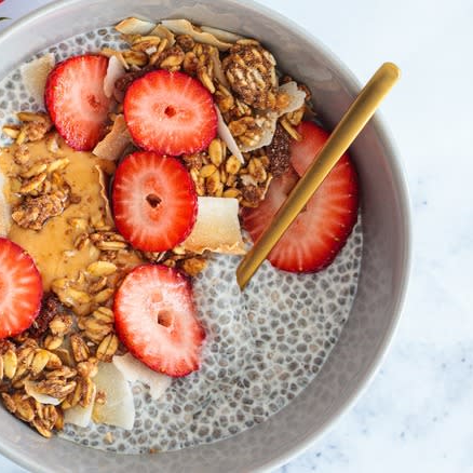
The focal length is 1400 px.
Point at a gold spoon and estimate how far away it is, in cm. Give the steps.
Location: (321, 166)
Edges: (239, 285), (394, 65)
Size in the image = √((394 − 239)² + (285 − 65)²) = 269 px
Actual size ≈ 7.3 cm
Depth = focal length × actual size / size in the image = 1400 × 7.3 / 269 = 38.0 cm
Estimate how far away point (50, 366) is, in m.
0.408
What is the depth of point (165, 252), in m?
0.412
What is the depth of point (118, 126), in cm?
41.0
